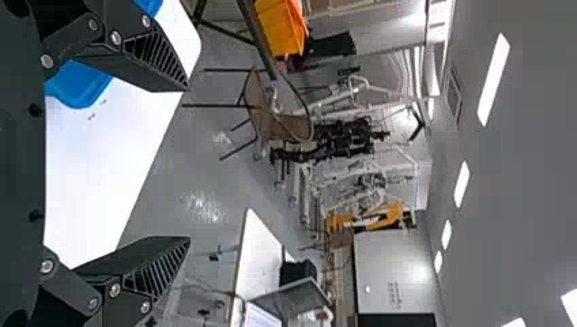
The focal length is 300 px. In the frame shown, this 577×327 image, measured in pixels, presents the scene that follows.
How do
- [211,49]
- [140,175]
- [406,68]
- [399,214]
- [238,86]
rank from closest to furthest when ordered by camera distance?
[140,175] < [211,49] < [238,86] < [406,68] < [399,214]

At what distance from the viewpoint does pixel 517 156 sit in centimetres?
334.2

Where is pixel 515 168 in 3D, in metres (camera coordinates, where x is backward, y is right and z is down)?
(-3.416, 2.597, 0.070)

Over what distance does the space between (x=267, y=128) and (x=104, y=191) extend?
173.0 cm

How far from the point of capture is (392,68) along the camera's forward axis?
204.22 inches

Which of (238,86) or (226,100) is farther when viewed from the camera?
(238,86)

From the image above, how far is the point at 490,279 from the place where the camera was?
14.630ft

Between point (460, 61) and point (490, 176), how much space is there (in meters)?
1.831

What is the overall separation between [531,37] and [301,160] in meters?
2.605

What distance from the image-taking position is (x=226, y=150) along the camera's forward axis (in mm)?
2572

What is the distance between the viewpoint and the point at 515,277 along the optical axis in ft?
12.164

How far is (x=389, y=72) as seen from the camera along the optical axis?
17.194 feet

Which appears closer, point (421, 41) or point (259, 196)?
point (259, 196)

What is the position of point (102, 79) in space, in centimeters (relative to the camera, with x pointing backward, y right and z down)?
(-40.3, -26.1, -11.4)

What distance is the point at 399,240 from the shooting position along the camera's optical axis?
25.606 feet

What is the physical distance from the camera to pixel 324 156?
348.8cm

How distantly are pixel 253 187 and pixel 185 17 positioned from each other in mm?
2361

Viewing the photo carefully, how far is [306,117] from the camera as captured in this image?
7.677ft

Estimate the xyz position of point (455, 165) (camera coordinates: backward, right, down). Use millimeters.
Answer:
(-5495, 3040, 61)

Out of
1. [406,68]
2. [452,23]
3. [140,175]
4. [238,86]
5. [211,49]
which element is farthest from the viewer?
[406,68]

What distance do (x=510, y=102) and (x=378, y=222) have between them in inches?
147.45

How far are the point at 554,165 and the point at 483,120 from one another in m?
1.403

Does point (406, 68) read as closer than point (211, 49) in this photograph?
No
